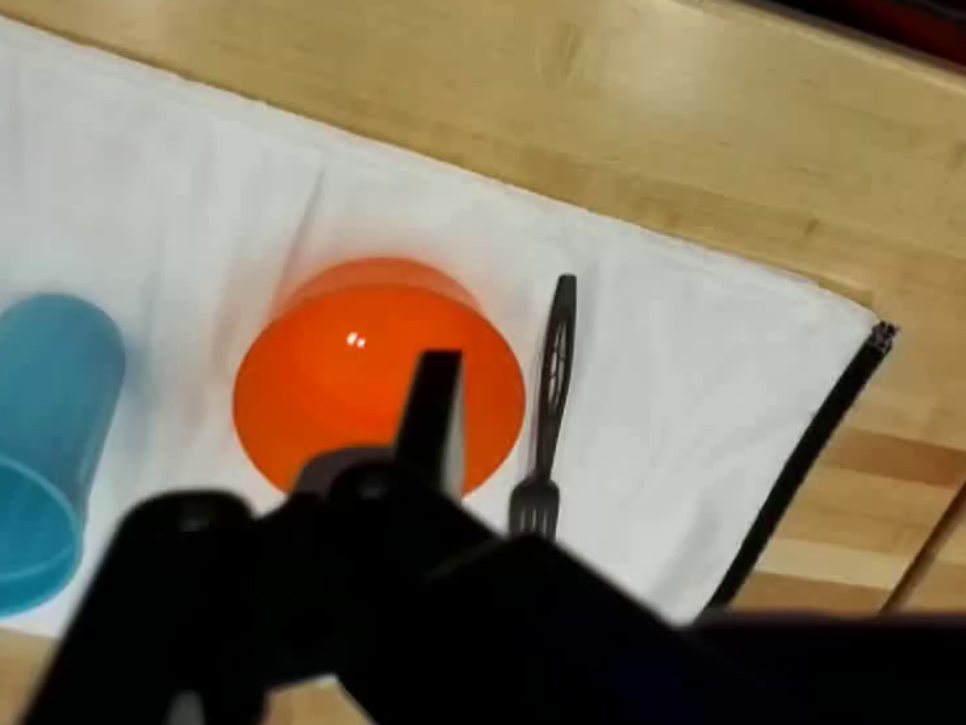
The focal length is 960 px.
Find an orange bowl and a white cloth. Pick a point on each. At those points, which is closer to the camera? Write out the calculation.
Orange bowl: pixel (333, 382), depth ≈ 41.3 cm
White cloth: pixel (688, 395), depth ≈ 46.3 cm
Comparison: 41.3 < 46.3
Closer to the camera: orange bowl
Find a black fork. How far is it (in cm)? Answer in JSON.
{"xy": [547, 421], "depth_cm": 44.8}
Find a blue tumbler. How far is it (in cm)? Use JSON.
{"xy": [11, 408], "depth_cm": 32.7}
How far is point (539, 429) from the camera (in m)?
0.45
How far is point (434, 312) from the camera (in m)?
0.40
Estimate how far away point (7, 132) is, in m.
0.36
